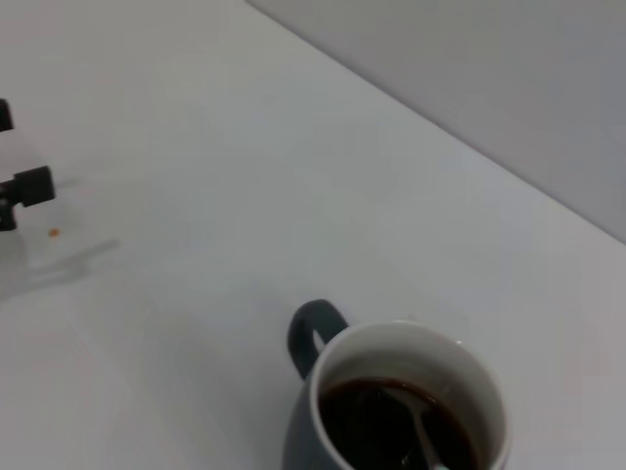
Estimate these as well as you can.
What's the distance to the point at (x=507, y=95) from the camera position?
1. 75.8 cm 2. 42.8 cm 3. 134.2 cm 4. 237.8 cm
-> 2. 42.8 cm
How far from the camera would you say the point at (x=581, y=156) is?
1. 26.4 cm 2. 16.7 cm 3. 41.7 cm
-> 3. 41.7 cm
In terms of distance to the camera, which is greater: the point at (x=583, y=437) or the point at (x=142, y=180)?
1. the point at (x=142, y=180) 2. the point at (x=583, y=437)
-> 1. the point at (x=142, y=180)
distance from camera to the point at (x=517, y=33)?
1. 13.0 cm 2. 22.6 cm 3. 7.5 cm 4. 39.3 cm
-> 4. 39.3 cm
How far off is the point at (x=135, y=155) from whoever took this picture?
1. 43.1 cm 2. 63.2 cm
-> 1. 43.1 cm
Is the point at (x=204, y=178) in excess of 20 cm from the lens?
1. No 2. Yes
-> 2. Yes
